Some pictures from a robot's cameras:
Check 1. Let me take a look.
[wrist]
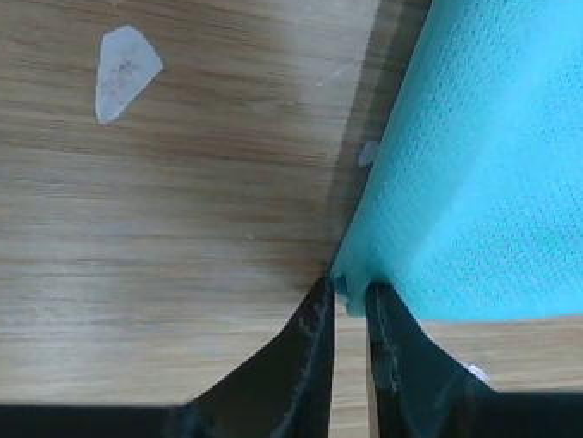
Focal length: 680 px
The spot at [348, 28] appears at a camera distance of 10.9 centimeters.
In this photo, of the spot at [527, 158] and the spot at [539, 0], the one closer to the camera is the spot at [539, 0].
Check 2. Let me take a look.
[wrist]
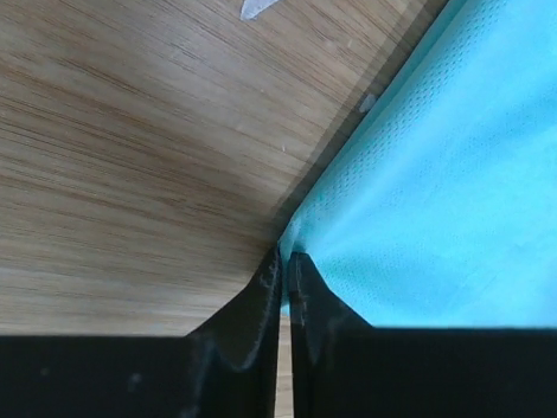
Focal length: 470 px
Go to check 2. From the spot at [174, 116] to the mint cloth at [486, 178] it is 11.4 centimeters.
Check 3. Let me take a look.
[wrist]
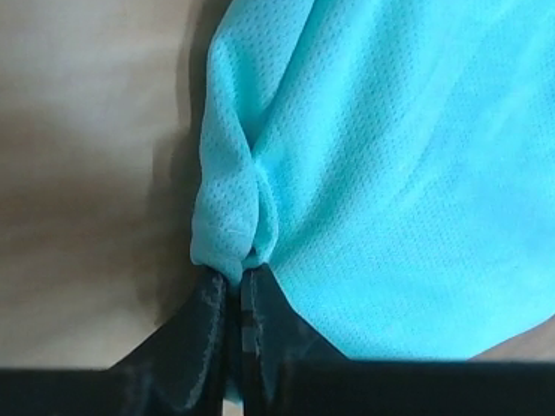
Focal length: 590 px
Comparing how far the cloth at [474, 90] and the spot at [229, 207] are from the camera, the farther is the cloth at [474, 90].
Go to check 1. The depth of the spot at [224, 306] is 14.6 centimeters.
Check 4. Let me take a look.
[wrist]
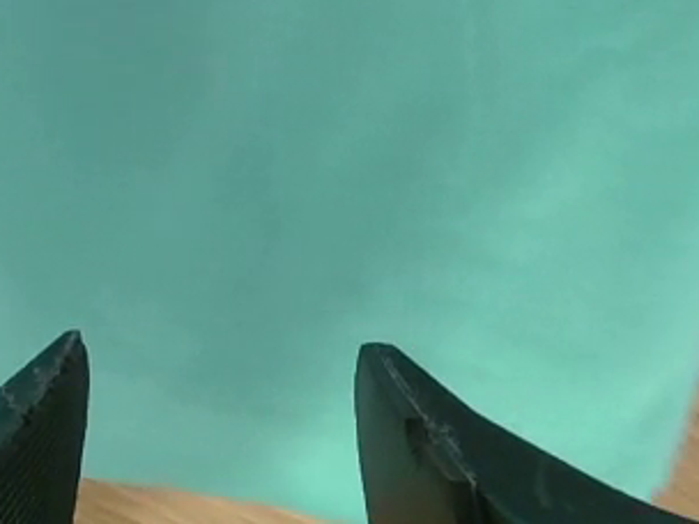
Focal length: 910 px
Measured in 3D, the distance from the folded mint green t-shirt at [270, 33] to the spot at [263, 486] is 11.7 centimeters.
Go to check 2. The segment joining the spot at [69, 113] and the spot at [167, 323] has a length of 7.4 centimeters.
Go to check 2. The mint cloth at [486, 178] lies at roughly 16.4 centimeters from the camera.
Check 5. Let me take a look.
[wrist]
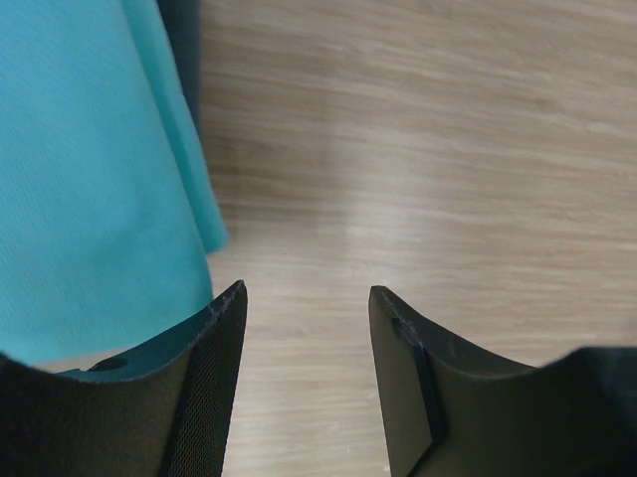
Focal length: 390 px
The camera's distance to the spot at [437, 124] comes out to 16.8 centimeters.
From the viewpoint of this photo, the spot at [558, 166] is 19.0 centimeters away.
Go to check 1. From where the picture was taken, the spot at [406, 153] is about 12.5 centimeters away.
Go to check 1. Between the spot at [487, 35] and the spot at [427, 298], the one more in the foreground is the spot at [487, 35].
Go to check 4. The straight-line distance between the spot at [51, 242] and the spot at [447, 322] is 9.8 centimeters.
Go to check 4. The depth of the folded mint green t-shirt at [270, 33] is 20.1 centimeters.
